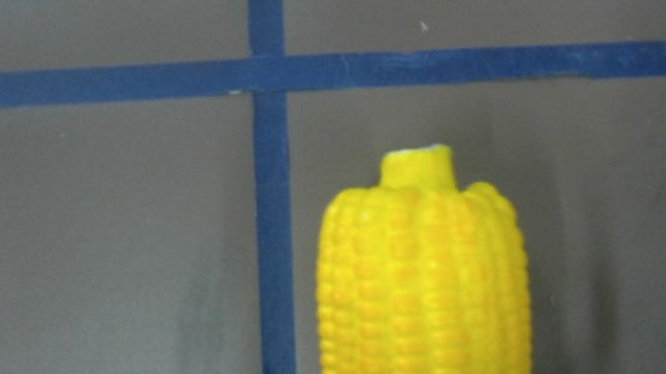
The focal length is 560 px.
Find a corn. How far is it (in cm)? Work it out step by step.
Location: (424, 297)
Endpoints: (320, 347), (530, 347)
Apparent size = 530 − 320 = 210 px
Actual size ≈ 4.8 cm
Distance from the camera = focal length × actual size ÷ apparent size = 560 × 4.8 ÷ 210 = 12.8 cm
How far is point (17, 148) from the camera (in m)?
0.163
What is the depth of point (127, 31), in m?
0.161
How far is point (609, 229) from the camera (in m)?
0.160
